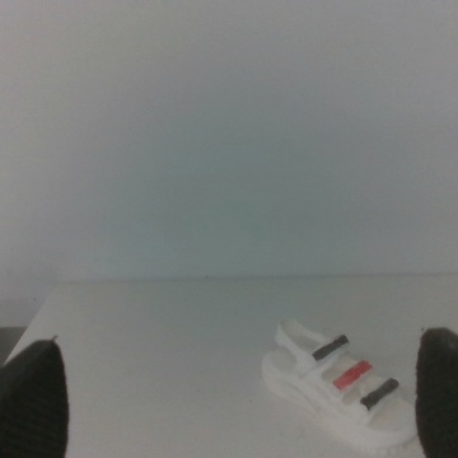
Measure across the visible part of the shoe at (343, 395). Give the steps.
True size: about 5.9 cm
Edge pixels: (320, 426), (368, 362)
Apparent size = sqrt((368 - 320)^2 + (426 - 362)^2) = 80 px
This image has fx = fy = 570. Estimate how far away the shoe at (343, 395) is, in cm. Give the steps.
Depth = focal length * true size / apparent size = 570 * 5.9 / 80 = 42.0 cm
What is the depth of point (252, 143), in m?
0.616
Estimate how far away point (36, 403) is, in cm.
10.2
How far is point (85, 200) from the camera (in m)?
0.640
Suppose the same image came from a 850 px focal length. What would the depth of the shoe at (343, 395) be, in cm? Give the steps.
Depth = focal length * true size / apparent size = 850 * 5.9 / 80 = 62.7 cm
